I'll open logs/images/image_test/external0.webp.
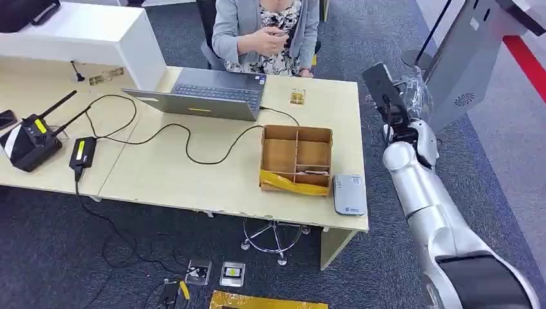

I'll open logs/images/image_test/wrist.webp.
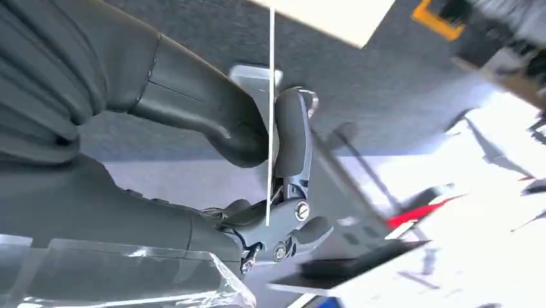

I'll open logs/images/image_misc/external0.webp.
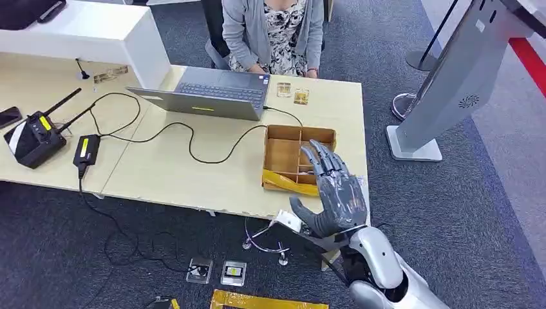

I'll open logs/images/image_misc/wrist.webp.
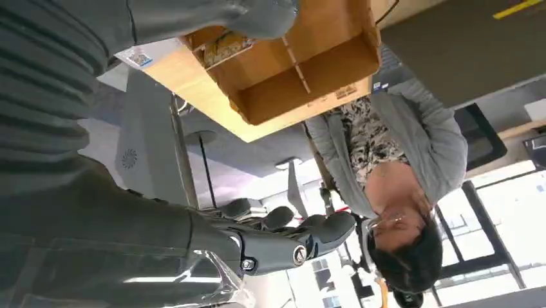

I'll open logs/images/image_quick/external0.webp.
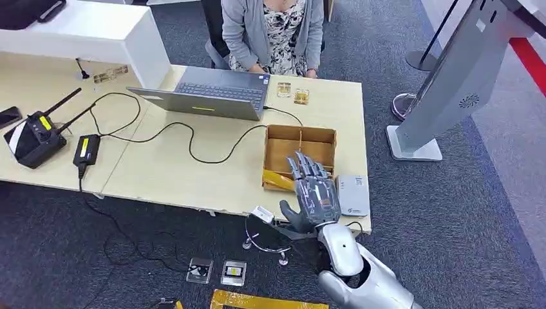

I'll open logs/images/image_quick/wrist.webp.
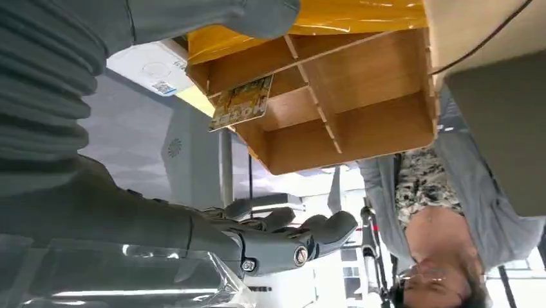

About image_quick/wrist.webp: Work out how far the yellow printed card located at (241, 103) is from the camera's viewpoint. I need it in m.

About 0.24 m.

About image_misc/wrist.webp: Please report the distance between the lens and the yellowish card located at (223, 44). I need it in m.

About 0.28 m.

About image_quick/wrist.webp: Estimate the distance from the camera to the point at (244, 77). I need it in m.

About 0.25 m.

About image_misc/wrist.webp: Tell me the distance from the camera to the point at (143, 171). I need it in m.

About 1.22 m.

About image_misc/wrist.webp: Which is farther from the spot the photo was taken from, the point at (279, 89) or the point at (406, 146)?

The point at (406, 146).

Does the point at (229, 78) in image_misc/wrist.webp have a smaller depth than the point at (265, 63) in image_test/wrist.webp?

Yes.

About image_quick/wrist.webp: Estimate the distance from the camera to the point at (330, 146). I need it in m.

About 0.33 m.

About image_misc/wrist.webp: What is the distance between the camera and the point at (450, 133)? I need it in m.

About 0.83 m.

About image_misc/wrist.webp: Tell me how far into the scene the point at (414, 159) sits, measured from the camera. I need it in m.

About 0.86 m.

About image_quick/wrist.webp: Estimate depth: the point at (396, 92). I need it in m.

About 0.30 m.

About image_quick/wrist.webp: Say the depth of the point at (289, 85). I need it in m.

About 0.26 m.

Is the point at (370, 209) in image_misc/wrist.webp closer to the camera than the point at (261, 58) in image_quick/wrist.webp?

No.

